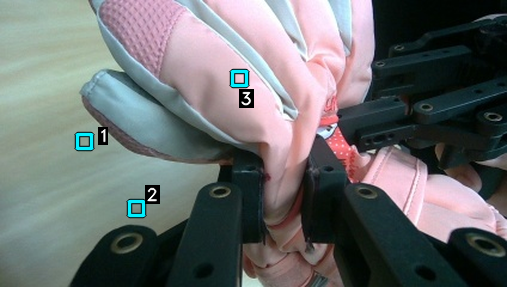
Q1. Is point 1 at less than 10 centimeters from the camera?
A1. nope

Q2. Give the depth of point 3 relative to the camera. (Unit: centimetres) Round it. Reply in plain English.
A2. The depth of point 3 is 7 centimeters.

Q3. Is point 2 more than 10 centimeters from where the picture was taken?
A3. yep

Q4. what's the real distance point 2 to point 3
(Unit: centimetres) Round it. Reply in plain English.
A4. The vector from point 2 to point 3 has a length of 20 centimeters.

